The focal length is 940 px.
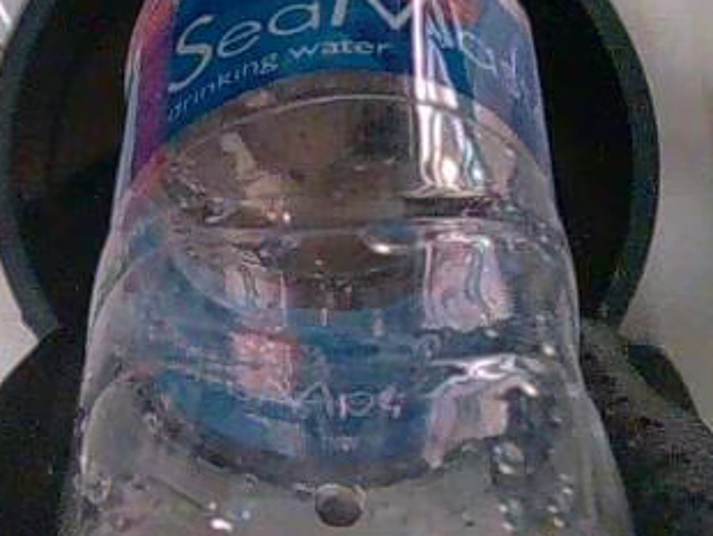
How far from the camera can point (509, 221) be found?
9.1 centimetres

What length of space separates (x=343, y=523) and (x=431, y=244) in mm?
26

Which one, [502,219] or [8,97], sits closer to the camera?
[502,219]

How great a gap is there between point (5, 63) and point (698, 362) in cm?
49.2

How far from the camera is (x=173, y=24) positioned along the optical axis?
10.8cm

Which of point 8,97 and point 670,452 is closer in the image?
point 670,452

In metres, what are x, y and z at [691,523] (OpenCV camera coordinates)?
(0.024, 0.019, 0.071)

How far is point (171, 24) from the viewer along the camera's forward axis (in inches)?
4.29

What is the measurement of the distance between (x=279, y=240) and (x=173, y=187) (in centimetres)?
1.4

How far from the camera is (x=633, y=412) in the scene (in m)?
0.083

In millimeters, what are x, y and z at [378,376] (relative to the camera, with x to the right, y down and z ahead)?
(2, 9, 77)

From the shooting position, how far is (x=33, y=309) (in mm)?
331

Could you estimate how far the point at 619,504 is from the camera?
2.93 inches

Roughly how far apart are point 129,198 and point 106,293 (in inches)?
0.48

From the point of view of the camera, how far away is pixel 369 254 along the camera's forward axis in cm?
8.3

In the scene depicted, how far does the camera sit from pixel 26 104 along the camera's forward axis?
1.171 ft

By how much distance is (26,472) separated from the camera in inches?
2.84

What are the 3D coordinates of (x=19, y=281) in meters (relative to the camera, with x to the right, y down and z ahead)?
(-0.124, 0.005, 0.332)

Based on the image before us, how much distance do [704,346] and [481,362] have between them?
61.6cm

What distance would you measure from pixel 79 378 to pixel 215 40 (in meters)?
0.040
